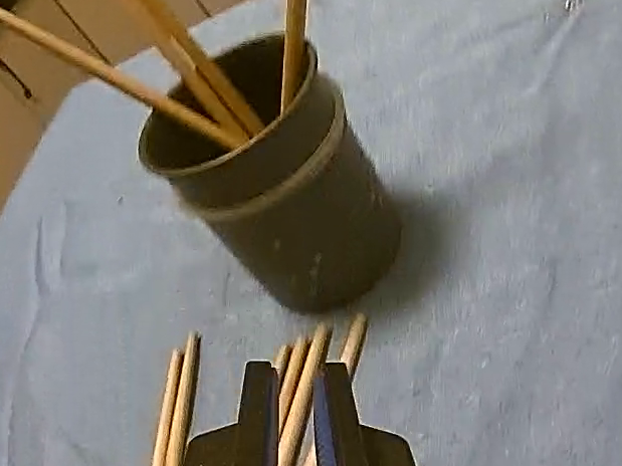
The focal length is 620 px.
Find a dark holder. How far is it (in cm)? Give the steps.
Pixel: (294, 203)
Edges: (218, 237), (347, 124)
Apparent size = sqrt((347 - 218)**2 + (237 - 124)**2) = 171 px
Real size ~ 6.8 cm
Distance = focal length * real size / apparent size = 620 * 6.8 / 171 = 24.7 cm
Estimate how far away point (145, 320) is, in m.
0.34
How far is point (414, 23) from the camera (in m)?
0.40
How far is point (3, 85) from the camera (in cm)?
134.3
